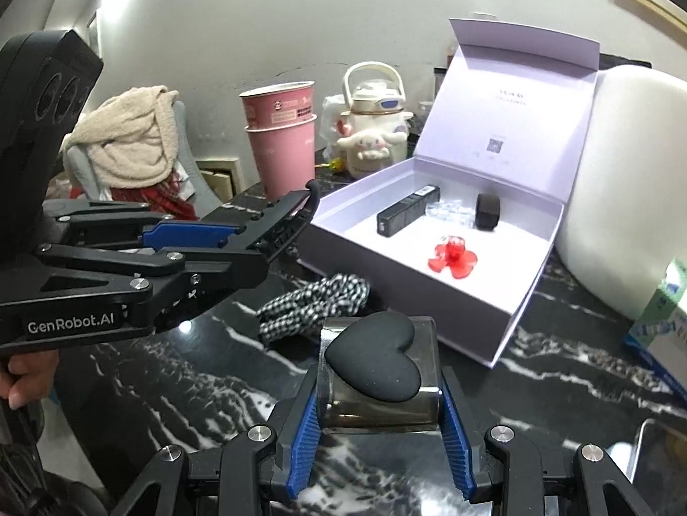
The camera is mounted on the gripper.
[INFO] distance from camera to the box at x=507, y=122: 34.7 cm.
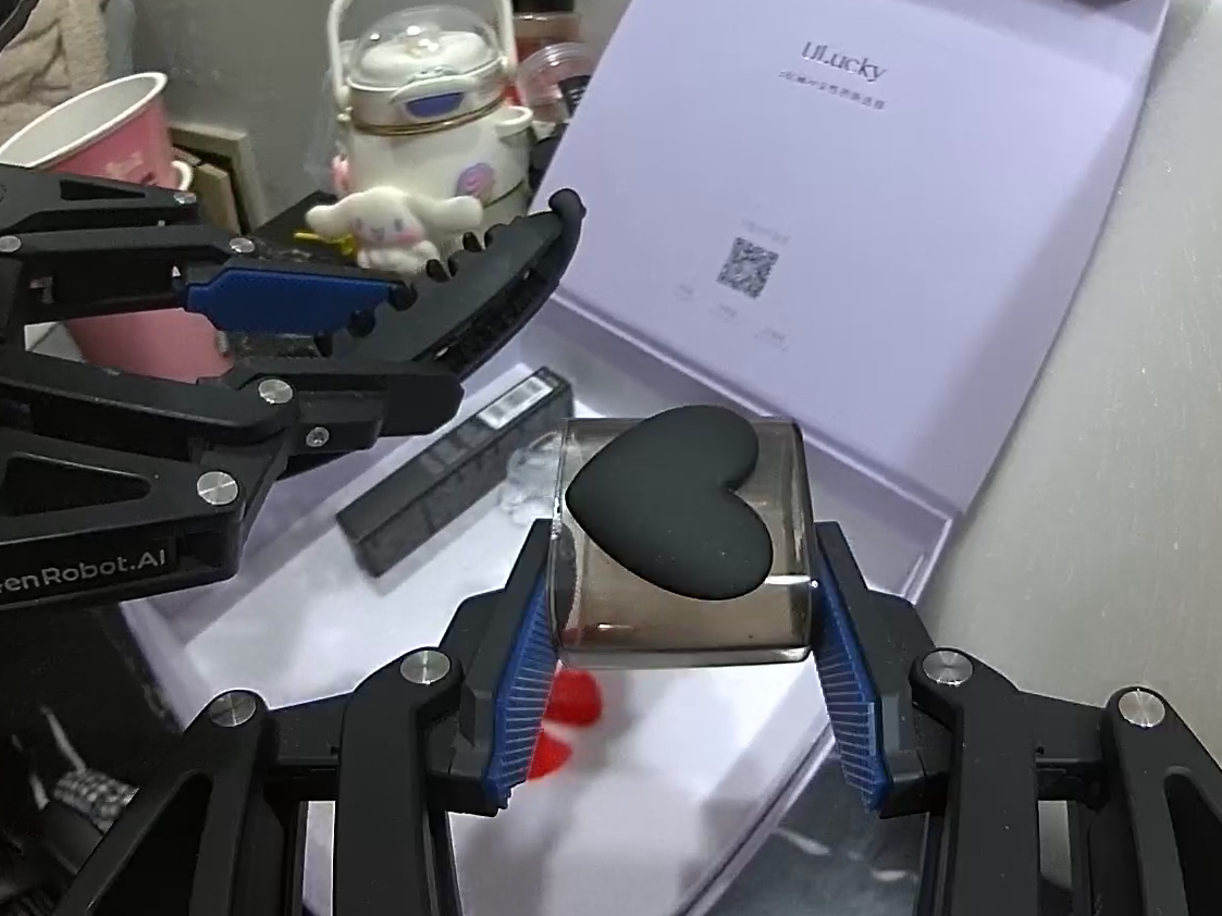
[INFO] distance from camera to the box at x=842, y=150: 23.5 cm.
